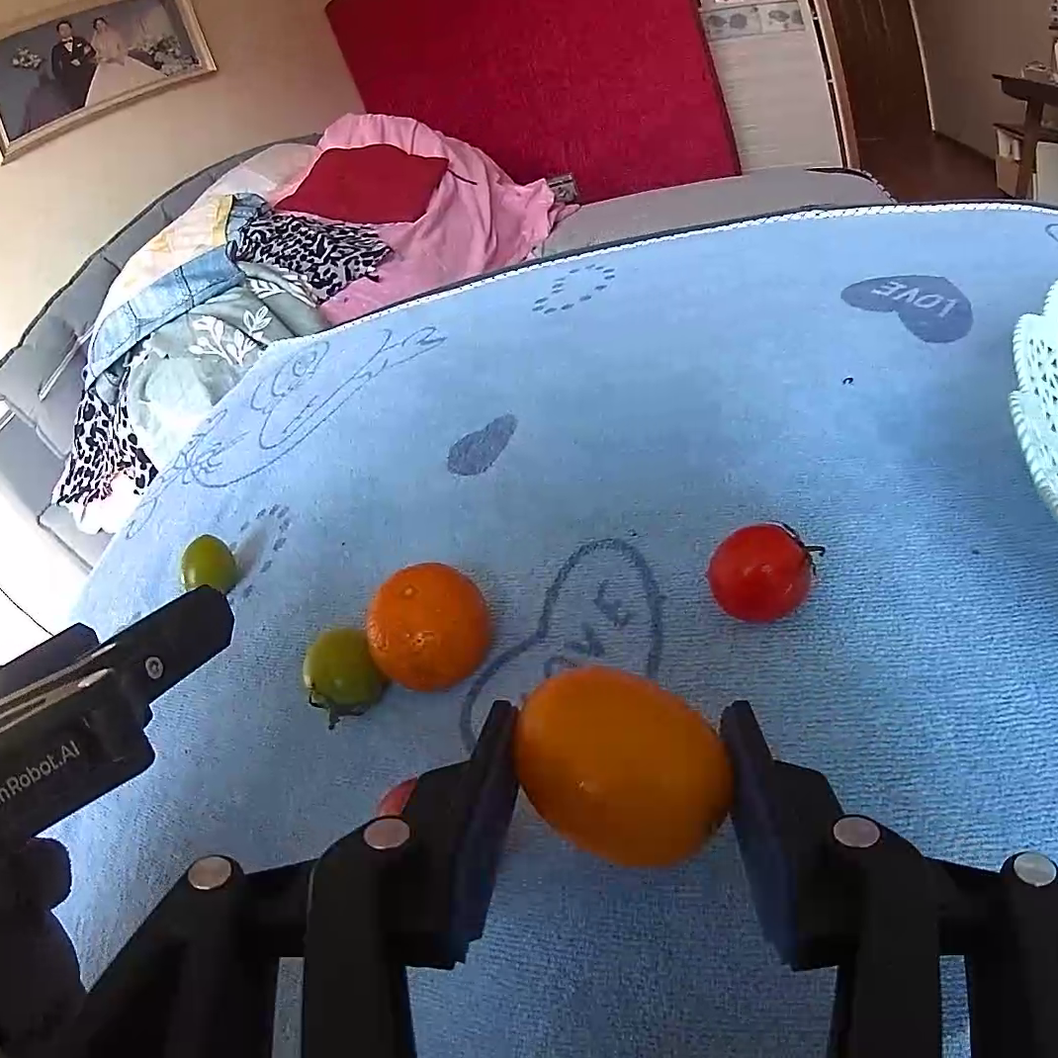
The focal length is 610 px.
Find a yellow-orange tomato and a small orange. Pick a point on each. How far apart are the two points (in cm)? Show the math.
Yellow-orange tomato: pixel (614, 759), depth ≈ 10.0 cm
Small orange: pixel (427, 626), depth ≈ 16.6 cm
Gap across the image ≈ 5.5 cm
Depth gap = 16.6 − 10.0 = 6.6 cm
Straight-line distance = √(gap across the image² + depth gap²) = √(5.5² + 6.6²) = 8.6 cm
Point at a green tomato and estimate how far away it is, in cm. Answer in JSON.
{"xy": [208, 559], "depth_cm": 23.8}
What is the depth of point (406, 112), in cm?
238.0
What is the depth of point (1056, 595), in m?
0.14
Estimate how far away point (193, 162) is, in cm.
146.8
